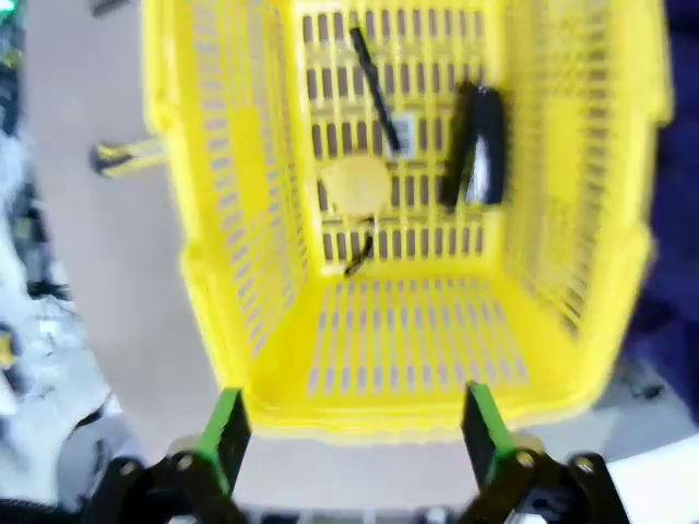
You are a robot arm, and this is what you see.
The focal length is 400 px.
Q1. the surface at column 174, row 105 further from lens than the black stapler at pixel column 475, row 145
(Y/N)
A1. N.

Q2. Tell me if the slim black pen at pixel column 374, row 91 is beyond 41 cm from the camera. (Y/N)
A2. N.

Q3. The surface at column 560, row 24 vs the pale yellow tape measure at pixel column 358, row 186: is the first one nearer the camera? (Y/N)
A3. Y.

